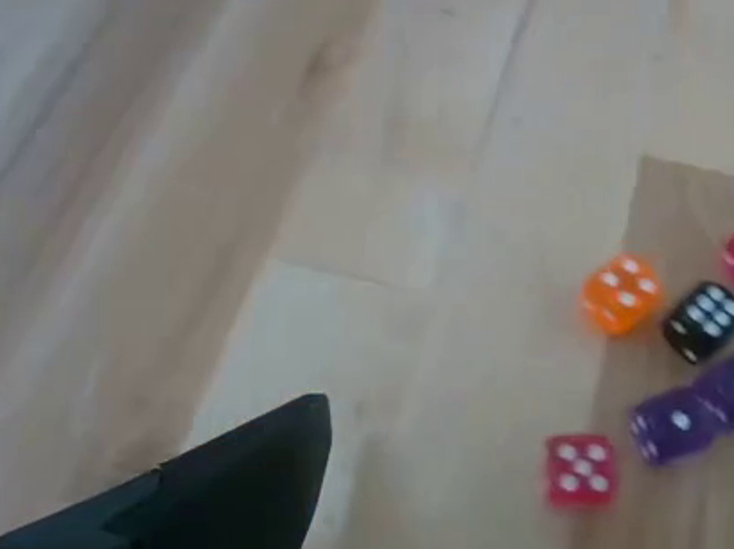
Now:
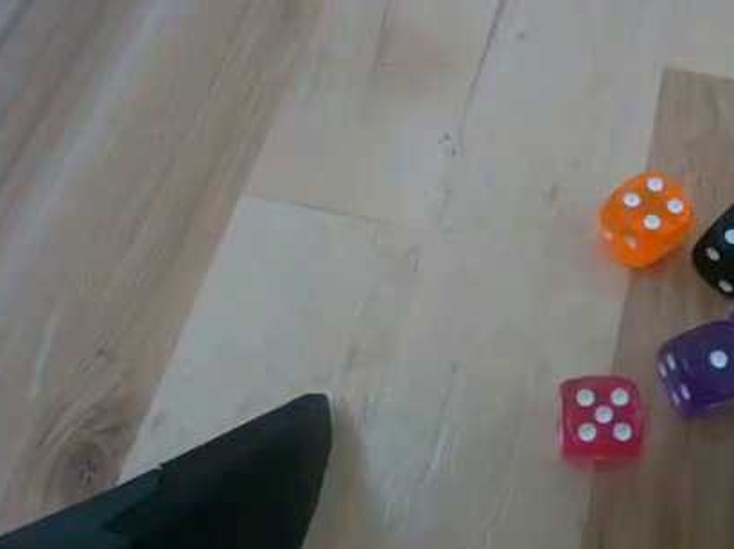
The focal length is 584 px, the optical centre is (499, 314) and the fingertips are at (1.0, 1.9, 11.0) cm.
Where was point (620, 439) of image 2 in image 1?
[597, 489]
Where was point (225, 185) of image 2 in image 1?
[252, 246]
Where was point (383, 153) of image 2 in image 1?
[392, 224]
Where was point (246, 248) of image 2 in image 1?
[270, 306]
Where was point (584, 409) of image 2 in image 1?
[566, 462]
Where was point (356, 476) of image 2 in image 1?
[362, 514]
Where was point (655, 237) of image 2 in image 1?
[630, 311]
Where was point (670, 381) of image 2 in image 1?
[640, 438]
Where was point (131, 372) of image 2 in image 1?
[166, 414]
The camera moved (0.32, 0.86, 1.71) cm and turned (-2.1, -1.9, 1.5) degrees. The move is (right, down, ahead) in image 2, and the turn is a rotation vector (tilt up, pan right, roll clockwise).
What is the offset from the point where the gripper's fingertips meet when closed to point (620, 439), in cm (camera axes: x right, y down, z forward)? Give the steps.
In image 1: (597, 489)
Lens distortion: small
Without the rotation = (597, 489) rotated by (2.1, 1.9, -1.5) degrees = (620, 464)
Shift in y = 464 - 439 = 25 px
Pixels from centre = 464 - 314 = 150 px
Depth = (focal length · move down - pixels from centre · move ahead) / shift = (584 · 0.86 - 150 · 1.71) / 25 = (502.24 - 256.5) / 25 = 245.74 / 25 = 9.8 cm
Right of the camera = (x - centre x) · depth / focal length = (620 - 499) · 9.8 / 584 = 2.0 cm
Down from the camera = (y - centre y) · depth / focal length = (439 - 314) · 9.8 / 584 = 2.1 cm
From the fingertips = (right, down, depth) - fingertips = (2.0, 2.1, 9.8) - (1.0, 1.9, 11.0) = (1.0, 0.2, -1.2) cm
Between the fingers? yes
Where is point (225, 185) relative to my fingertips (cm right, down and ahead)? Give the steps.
In image 1: (252, 246)
Lens distortion: small
Without the rotation = (252, 246) rotated by (2.1, 1.9, -1.5) degrees = (271, 231)
Shift in x = 271 - 225 = 46 px
Pixels from centre = 271 - 499 = -228 px
Depth = (focal length · move right - pixels from centre · move ahead) / shift = (584 · 0.32 - (-228) · 1.71) / 46 = (186.88 - (-389.88)) / 46 = 576.76 / 46 = 12.5 cm
Right of the camera = (x - centre x) · depth / focal length = (225 - 499) · 12.5 / 584 = -5.9 cm
Down from the camera = (y - centre y) · depth / focal length = (185 - 314) · 12.5 / 584 = -2.8 cm
From the fingertips = (right, down, depth) - fingertips = (-5.9, -2.8, 12.5) - (1.0, 1.9, 11.0) = (-6.9, -4.7, 1.5) cm
Between the fingers? no
